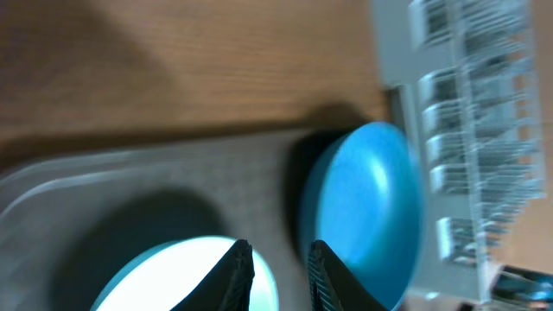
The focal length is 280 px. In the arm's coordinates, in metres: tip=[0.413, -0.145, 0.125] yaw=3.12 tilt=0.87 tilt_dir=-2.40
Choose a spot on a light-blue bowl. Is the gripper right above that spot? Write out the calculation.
Light-blue bowl: pixel (361, 204)
Spot straight below the gripper: (153, 217)
Gap right in the picture ≈ 0.248 m
Gap up in the picture ≈ 0.000 m
Picture right, in the arm's axes = (cos(yaw), sin(yaw)) = (cos(3.12), sin(3.12)) = (-1.000, 0.022)
Picture up, in the arm's axes = (-sin(yaw), cos(yaw)) = (-0.022, -1.000)
Move = gap right × picture right + gap up × picture up = 0.248 × (-1.000, 0.022) + 0.000 × (-0.022, -1.000) = (-0.248, 0.005) m
Goal = tip + move = (0.413, -0.145) + (-0.248, 0.005) = (0.165, -0.140) m
Distance to move = √((-0.248)² + 0.005²) = 0.248 m
Lined up (within 0.02 m)? 0.248 ≥ 0.02, so no
